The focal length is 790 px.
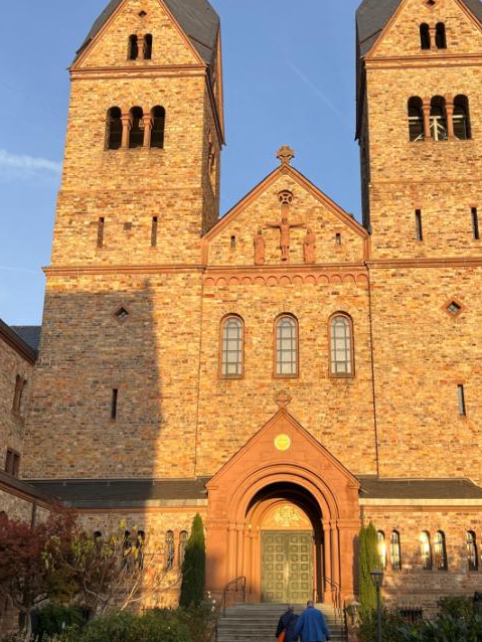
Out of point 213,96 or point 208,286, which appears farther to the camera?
point 213,96

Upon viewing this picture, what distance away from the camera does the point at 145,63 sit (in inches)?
1360

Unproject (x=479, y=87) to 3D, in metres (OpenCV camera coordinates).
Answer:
(9.97, -9.78, 32.54)

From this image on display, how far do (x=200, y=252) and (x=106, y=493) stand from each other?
9851 millimetres

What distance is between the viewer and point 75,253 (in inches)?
1231

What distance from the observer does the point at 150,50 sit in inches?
1388

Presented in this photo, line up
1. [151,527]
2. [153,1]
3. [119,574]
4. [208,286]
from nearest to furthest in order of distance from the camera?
[119,574] → [151,527] → [208,286] → [153,1]

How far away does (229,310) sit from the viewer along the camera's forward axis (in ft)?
98.2

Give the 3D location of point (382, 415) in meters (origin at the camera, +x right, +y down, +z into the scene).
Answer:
(4.99, 3.30, 27.46)

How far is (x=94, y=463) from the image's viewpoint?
2819 cm

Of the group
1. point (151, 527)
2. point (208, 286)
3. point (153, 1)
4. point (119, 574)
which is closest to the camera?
point (119, 574)

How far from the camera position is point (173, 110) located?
33468mm

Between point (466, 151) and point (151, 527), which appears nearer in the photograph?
point (151, 527)

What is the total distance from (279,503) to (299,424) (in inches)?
127

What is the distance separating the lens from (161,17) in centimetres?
3548

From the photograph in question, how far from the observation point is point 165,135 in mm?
33103

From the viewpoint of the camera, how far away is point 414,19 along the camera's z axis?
112 ft

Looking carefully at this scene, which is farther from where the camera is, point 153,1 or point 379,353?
point 153,1

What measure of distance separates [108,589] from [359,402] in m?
11.1

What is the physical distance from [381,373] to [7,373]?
1327 centimetres

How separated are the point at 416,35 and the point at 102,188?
15.0m

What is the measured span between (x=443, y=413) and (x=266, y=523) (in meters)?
7.27

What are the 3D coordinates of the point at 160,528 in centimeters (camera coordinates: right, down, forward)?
(-259, 671, 2557)
